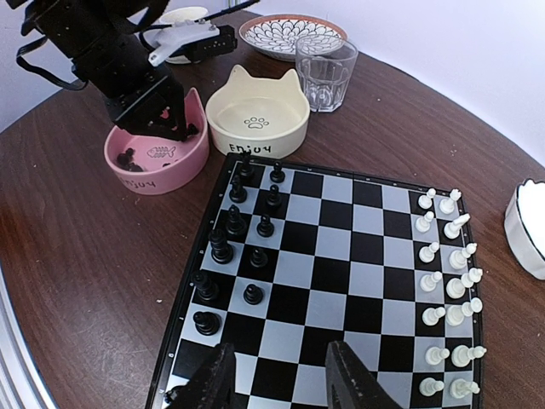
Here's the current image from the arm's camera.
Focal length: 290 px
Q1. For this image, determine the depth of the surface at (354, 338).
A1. 21.0 cm.

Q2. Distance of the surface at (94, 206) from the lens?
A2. 29.3 cm.

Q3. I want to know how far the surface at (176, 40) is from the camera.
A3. 22.4 cm.

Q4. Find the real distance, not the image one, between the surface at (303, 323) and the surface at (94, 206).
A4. 26.4 cm.

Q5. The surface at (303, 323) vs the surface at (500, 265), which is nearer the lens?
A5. The surface at (303, 323).

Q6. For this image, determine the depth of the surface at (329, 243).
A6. 25.9 cm.

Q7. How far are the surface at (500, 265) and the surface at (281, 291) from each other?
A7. 25.8 cm.

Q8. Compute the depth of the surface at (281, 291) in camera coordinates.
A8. 23.2 cm.

